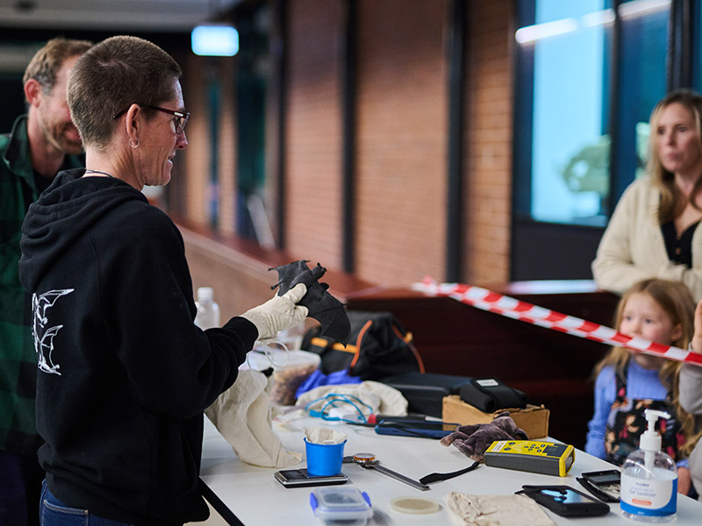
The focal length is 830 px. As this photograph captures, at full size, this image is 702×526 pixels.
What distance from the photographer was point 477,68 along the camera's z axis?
602 cm

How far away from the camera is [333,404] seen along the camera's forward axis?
240cm

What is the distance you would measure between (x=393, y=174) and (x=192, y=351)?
612 centimetres

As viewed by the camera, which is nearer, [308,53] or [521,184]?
[521,184]

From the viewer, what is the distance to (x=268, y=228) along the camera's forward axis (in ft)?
38.5

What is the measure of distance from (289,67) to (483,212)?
5224mm

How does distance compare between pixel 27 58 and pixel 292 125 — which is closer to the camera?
pixel 292 125

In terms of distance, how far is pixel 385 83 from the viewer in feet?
24.9

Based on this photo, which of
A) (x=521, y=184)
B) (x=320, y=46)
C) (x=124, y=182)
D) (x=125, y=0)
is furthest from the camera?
(x=125, y=0)

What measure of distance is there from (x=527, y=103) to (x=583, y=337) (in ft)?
7.44

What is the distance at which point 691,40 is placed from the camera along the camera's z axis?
4.27 m

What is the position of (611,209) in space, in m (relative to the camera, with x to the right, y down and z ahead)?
(1.51, -0.31, 4.83)

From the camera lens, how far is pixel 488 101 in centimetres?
589

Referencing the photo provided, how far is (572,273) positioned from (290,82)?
20.1 feet

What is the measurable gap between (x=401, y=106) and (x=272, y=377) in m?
5.47

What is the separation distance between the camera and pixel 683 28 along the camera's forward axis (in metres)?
4.30

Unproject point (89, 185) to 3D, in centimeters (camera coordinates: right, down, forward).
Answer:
(-48, -14, 153)

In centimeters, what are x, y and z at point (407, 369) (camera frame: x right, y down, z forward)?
(19, 36, 283)

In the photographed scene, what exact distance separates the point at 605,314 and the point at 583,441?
1.94 feet

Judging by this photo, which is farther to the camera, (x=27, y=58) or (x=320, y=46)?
(x=27, y=58)

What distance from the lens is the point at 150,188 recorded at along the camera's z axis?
16209mm

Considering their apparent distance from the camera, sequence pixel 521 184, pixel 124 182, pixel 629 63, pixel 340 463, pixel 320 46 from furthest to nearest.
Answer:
pixel 320 46, pixel 521 184, pixel 629 63, pixel 340 463, pixel 124 182

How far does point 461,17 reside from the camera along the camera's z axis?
606cm
